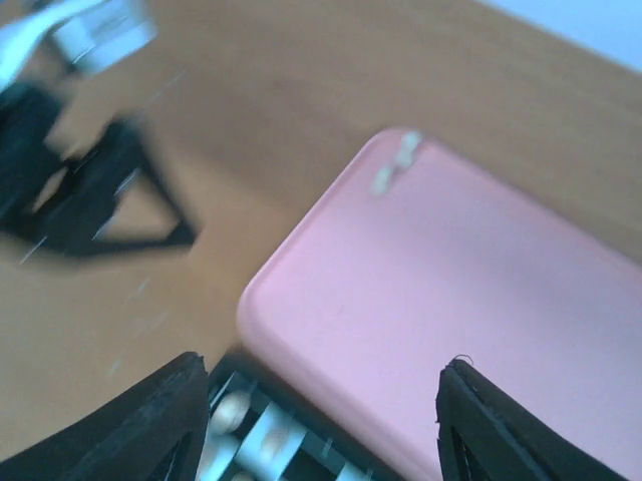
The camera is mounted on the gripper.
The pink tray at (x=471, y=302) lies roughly 0.24 metres from the fingertips.
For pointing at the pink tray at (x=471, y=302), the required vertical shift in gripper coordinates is down.
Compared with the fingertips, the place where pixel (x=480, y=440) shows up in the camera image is lower.
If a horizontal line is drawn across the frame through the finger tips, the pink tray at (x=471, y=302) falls above it.
